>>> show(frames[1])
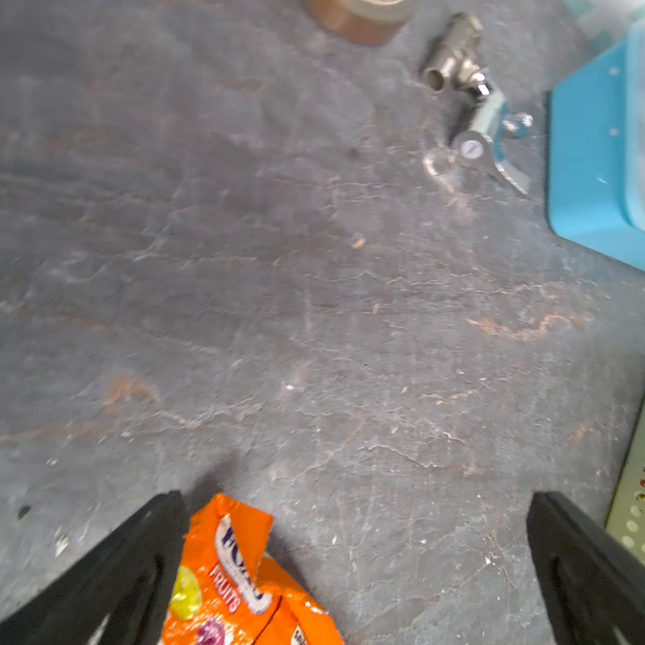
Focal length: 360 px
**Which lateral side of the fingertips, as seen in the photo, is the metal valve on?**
right

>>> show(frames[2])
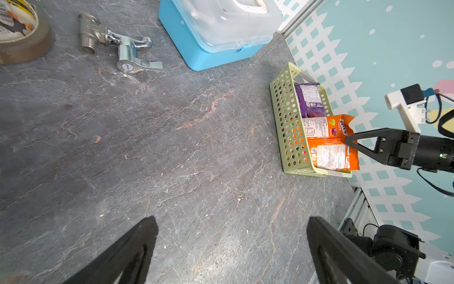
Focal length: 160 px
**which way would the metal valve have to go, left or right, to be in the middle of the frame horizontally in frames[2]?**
right

